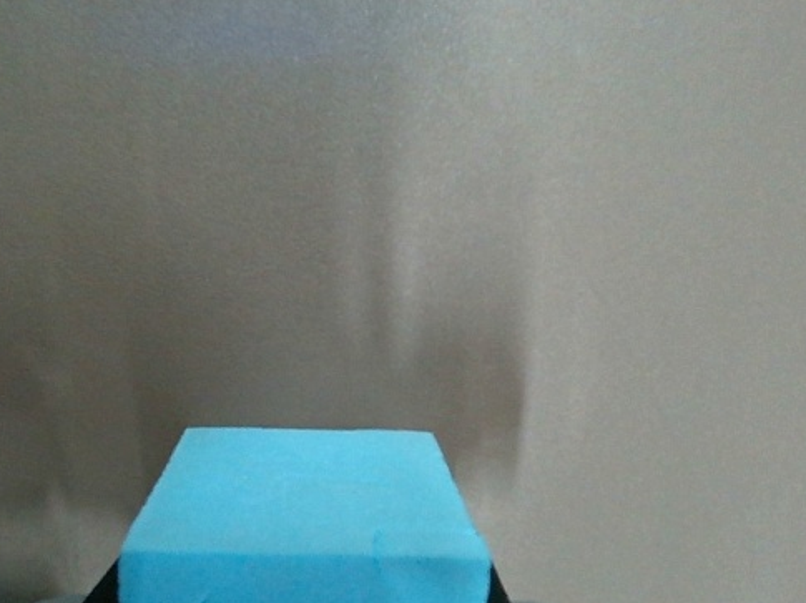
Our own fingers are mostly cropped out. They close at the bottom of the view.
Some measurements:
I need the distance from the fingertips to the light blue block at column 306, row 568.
Around 0.066 meters, I'd say.
